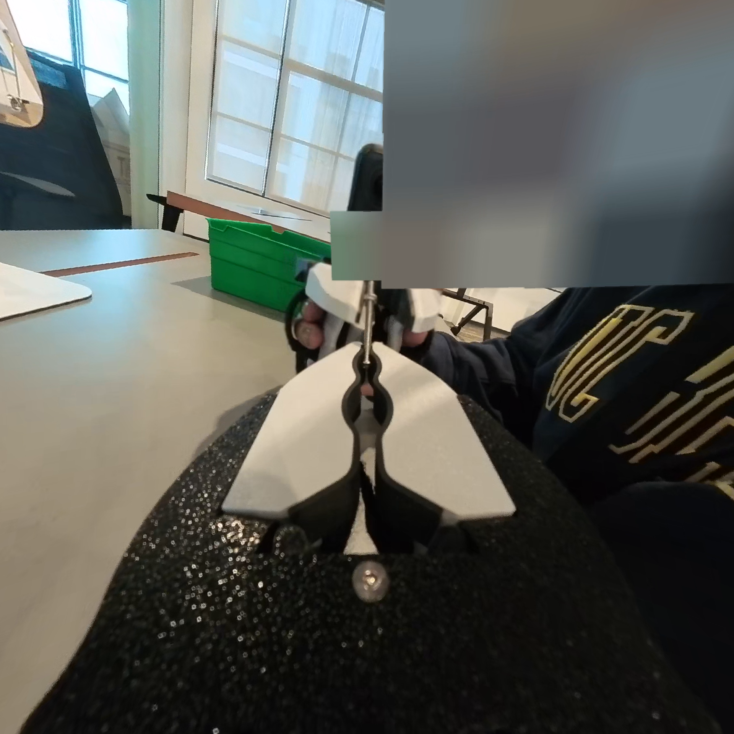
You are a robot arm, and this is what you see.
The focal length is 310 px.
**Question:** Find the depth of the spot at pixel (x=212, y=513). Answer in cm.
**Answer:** About 6.3cm.

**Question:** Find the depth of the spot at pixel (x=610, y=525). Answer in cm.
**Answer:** About 16.7cm.

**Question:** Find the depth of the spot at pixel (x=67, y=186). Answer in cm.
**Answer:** About 97.5cm.

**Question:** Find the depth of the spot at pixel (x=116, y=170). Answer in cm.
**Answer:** About 328.9cm.

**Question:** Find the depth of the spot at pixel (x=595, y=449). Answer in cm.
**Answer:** About 19.7cm.

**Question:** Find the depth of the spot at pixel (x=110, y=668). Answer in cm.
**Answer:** About 4.3cm.

